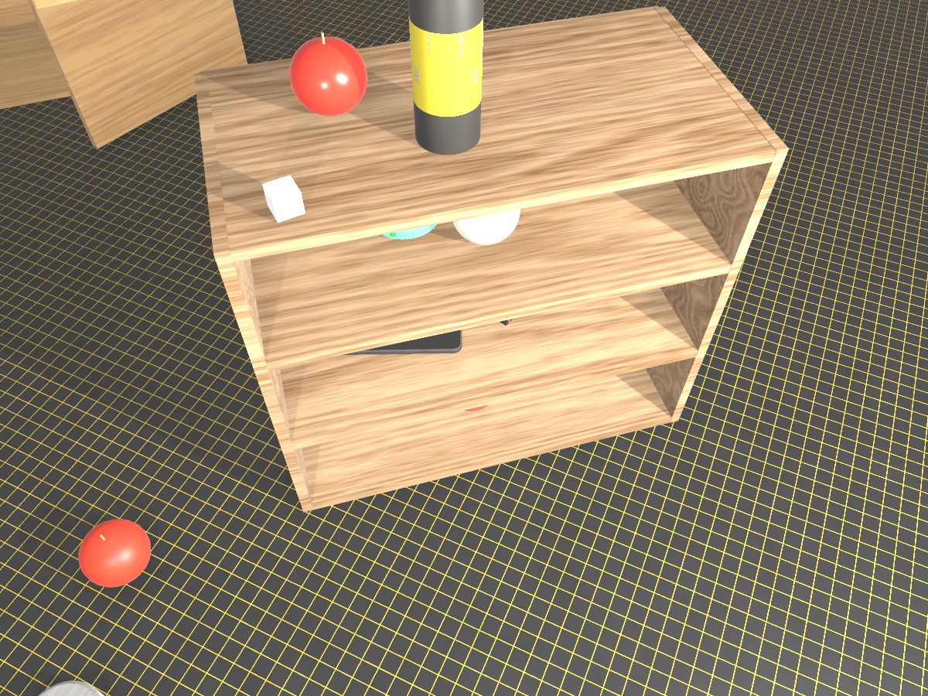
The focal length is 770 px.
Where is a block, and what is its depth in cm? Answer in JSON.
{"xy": [284, 199], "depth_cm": 61.6}
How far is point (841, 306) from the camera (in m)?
1.179
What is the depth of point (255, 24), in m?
1.690
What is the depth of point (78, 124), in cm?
146.0
